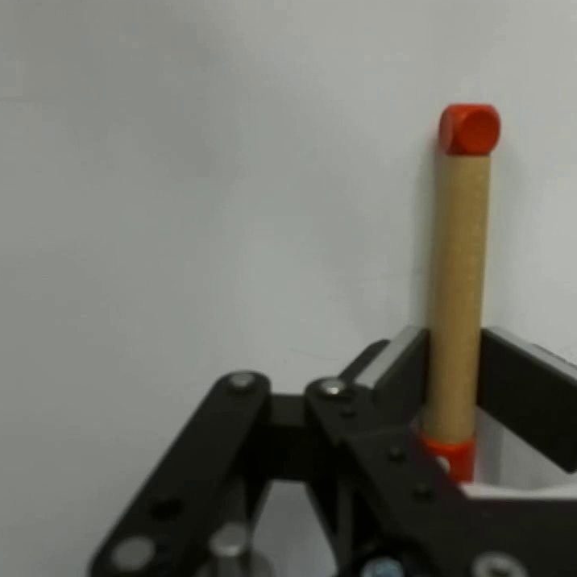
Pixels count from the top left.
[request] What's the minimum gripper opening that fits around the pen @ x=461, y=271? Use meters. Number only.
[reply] 0.013
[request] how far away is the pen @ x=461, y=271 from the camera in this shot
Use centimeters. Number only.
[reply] 14.6
